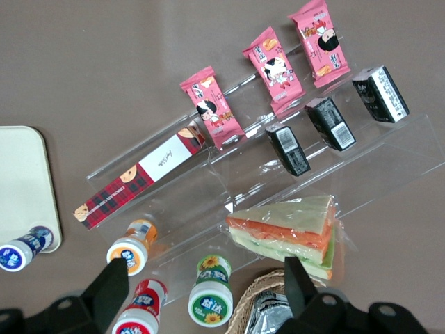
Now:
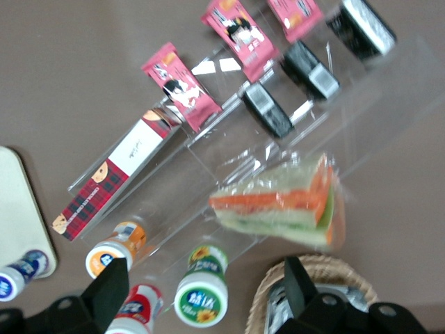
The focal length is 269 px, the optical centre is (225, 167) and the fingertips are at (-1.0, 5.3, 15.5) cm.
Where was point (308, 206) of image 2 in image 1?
[318, 247]
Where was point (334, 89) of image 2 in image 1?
[350, 144]
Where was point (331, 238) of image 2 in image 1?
[331, 274]
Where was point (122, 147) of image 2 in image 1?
[153, 155]
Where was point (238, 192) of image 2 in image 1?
[255, 218]
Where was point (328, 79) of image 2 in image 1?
[347, 134]
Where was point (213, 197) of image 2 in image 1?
[230, 217]
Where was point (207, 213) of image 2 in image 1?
[222, 228]
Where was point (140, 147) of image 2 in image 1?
[169, 159]
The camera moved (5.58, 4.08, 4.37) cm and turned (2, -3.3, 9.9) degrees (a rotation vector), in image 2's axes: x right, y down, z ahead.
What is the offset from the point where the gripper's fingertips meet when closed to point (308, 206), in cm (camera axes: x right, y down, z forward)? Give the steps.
Match in image 1: (318, 247)
Lens distortion: small
Corrected for the turn = (318, 247) rotated by (-2, 3.3, -9.9) degrees = (350, 240)
Shift in x = 350 − 308 = 42 px
Pixels from centre = 350 − 225 = 125 px
Depth = (focal length × move right − pixels from centre × move ahead) / shift = (269 × 5.58 − 125 × 4.37) / 42 = (1501.02 − 546.25) / 42 = 954.77 / 42 = 22.7 cm
Right of the camera = (x − centre x) × depth / focal length = (308 − 225) × 22.7 / 269 = 7.0 cm
Down from the camera = (y − centre y) × depth / focal length = (206 − 167) × 22.7 / 269 = 3.3 cm
Offset = (right, down, depth) − fingertips = (7.0, 3.3, 22.7) − (-1.0, 5.3, 15.5) = (8.0, -2.0, 7.2) cm
Between the fingers? no
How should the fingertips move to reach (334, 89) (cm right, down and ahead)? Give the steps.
Match in image 1: (350, 144)
Lens distortion: small
Corrected for the turn = (350, 144) rotated by (-2, 3.3, -9.9) degrees = (364, 130)
Shift in y = 130 − 89 = 41 px
Pixels from centre = 130 − 167 = -37 px
Depth = (focal length × move down − pixels from centre × move ahead) / shift = (269 × 4.08 − (-37) × 4.37) / 41 = (1097.52 − (-161.69)) / 41 = 1259.21 / 41 = 30.7 cm
Right of the camera = (x − centre x) × depth / focal length = (334 − 225) × 30.7 / 269 = 12.4 cm
Down from the camera = (y − centre y) × depth / focal length = (89 − 167) × 30.7 / 269 = -8.9 cm
Offset = (right, down, depth) − fingertips = (12.4, -8.9, 30.7) − (-1.0, 5.3, 15.5) = (13.4, -14.2, 15.2) cm
Between the fingers? no
